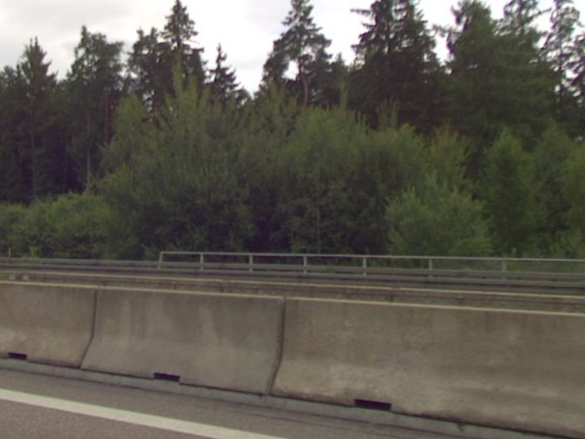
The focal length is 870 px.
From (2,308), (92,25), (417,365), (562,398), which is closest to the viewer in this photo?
(562,398)

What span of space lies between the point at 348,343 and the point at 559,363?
58cm

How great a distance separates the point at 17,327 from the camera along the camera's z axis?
8.79m

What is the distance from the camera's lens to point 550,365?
2446 mm

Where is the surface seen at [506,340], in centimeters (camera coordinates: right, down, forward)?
(55, 31, 249)

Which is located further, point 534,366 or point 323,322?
point 323,322

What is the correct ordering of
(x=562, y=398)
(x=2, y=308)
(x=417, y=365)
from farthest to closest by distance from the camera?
(x=2, y=308), (x=417, y=365), (x=562, y=398)

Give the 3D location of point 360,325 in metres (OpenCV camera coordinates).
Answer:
(0.19, 0.31, 2.69)

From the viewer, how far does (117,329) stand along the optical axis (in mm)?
8137

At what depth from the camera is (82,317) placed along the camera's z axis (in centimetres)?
831

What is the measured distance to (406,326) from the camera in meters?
2.62

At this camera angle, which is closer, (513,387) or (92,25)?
(513,387)

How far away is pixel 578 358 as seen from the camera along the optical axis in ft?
7.91

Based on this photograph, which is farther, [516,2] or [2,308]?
[2,308]

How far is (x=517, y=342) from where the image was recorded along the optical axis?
8.11ft

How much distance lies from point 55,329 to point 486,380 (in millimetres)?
6673

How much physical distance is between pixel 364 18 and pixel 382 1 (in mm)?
71

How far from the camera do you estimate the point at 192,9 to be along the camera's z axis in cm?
304

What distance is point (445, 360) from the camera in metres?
2.59

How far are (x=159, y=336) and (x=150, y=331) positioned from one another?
4.0 inches

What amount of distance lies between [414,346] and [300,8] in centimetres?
108

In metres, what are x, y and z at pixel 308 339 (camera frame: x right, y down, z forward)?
(0.04, 0.36, 2.77)

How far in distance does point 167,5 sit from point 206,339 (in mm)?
4846
